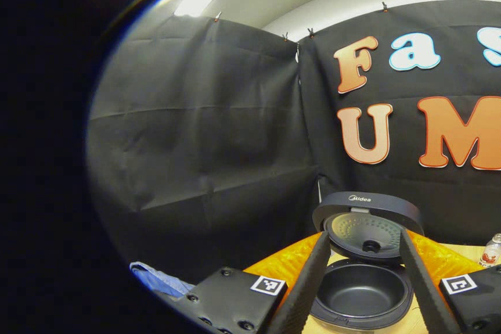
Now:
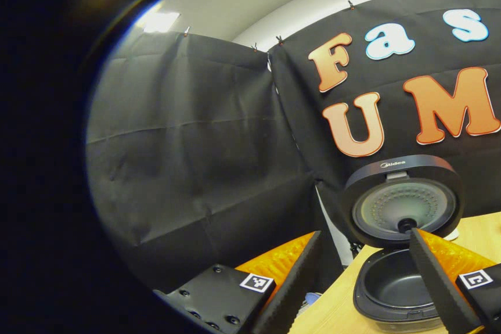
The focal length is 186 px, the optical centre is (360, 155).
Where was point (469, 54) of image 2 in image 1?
[495, 81]
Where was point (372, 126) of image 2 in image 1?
[380, 138]
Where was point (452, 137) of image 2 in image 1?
[455, 165]
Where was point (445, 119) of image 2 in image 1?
[452, 147]
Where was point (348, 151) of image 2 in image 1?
[354, 155]
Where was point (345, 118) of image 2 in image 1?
[356, 124]
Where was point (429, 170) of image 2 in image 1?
[388, 213]
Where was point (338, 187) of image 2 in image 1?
[338, 186]
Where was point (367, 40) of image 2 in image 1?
[393, 48]
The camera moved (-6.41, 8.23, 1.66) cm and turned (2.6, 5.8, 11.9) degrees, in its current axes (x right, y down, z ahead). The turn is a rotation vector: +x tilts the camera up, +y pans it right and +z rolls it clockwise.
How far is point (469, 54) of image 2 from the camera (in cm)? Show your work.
Same point in image 1: (495, 81)
Lens distortion: too large to triangulate
Estimated depth ~ 55.9 cm
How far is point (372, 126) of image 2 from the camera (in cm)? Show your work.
Same point in image 1: (380, 138)
Lens distortion: small
Corrected for the turn = (380, 138) rotated by (-2.6, -5.8, -11.9) degrees = (358, 145)
Disparity in y = 145 - 126 = 19 px
Pixels from centre = 145 - 155 = -10 px
Depth = (focal length * move down - pixels from centre * move ahead) / disparity = (186 * 8.23 - (-10) * 1.66) / 19 = (1530.78 - (-16.6)) / 19 = 1547.38 / 19 = 81.4 cm
